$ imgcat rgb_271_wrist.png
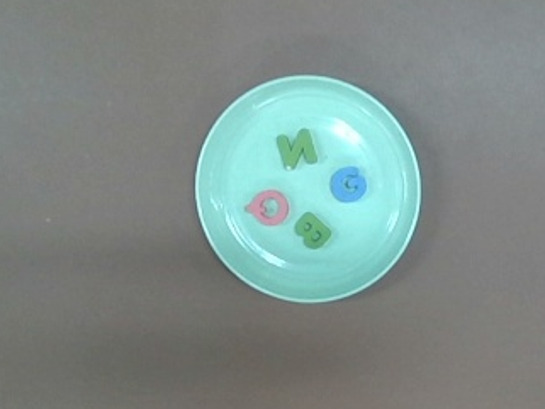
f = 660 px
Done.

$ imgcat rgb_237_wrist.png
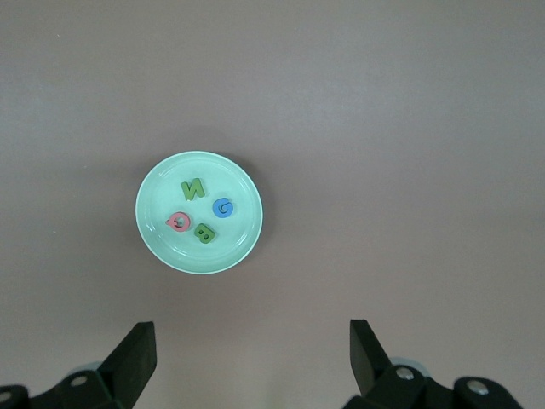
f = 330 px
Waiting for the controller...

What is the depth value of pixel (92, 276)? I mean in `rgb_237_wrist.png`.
0.56 meters.

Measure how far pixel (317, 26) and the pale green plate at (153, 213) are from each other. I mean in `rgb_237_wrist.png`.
Roughly 0.38 meters in a straight line.

